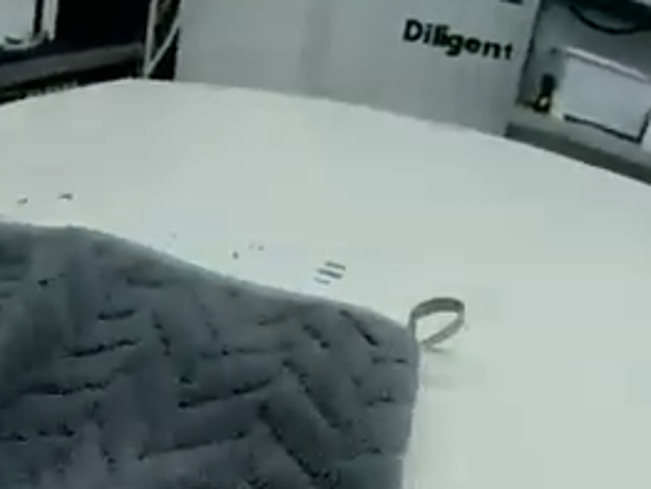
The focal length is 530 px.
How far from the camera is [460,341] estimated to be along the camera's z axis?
0.231 metres

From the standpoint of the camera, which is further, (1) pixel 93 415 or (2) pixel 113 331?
(2) pixel 113 331

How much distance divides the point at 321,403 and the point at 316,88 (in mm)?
2473

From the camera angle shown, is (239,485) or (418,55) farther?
(418,55)

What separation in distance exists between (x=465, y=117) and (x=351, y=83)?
0.574 m

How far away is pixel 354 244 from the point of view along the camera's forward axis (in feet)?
1.048

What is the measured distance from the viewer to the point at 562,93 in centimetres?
182.1

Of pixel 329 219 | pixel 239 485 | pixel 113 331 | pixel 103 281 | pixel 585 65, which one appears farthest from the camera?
pixel 585 65

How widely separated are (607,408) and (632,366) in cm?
4.7

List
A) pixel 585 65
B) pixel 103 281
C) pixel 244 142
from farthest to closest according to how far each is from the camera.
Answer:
pixel 585 65
pixel 244 142
pixel 103 281

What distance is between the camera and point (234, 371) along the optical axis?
15.0cm

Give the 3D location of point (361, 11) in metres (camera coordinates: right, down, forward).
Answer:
(0.130, -1.133, 2.354)

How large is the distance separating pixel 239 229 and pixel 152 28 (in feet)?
8.150

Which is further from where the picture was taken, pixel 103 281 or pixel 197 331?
pixel 103 281

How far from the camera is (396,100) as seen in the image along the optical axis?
2459 mm

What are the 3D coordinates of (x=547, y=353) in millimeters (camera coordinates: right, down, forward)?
(105, 50, 230)

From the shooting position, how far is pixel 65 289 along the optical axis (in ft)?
0.591

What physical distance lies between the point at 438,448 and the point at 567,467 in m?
0.049

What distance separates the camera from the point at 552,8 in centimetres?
205.5

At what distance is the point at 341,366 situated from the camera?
0.526 feet

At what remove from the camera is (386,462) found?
135 mm

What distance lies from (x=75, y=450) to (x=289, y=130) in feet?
1.727

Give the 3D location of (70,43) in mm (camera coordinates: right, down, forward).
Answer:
(-1339, -1089, 2365)
